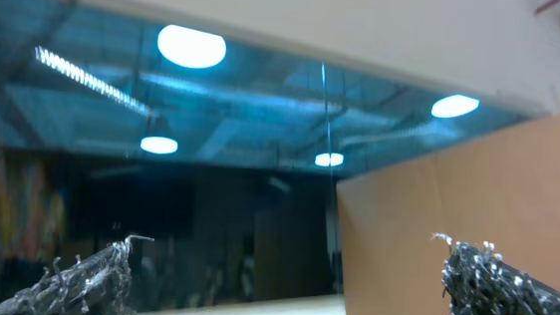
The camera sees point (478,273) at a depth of 73 millimeters.
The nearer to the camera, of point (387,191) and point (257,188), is point (387,191).
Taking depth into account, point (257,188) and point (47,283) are 1033 millimeters apart.
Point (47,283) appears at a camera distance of 71 millimeters.
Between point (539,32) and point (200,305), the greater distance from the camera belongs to point (539,32).
